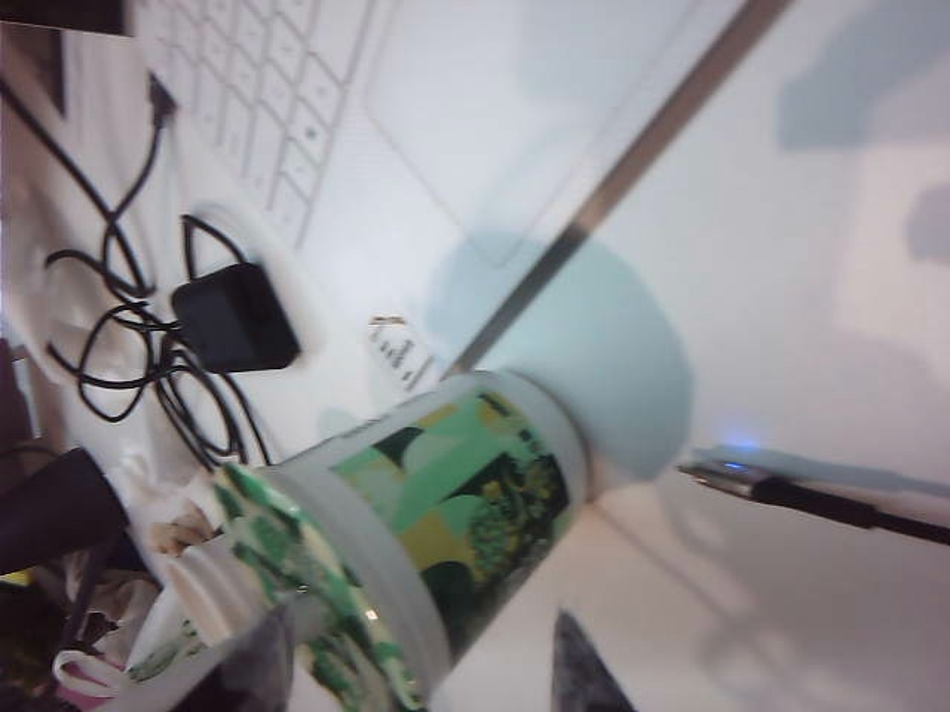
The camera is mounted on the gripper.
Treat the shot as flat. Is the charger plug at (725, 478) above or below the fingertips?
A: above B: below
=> A
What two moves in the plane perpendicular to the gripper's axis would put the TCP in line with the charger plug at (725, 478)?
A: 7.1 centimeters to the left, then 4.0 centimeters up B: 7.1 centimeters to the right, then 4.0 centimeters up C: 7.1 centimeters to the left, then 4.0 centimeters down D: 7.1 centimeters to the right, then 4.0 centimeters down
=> D
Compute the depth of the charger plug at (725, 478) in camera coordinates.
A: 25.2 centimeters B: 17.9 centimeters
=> B
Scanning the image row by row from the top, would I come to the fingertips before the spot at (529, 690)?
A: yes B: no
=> A
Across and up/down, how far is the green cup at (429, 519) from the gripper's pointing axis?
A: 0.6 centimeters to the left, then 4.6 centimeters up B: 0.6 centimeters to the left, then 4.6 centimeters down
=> B
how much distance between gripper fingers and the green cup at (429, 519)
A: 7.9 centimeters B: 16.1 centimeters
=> A
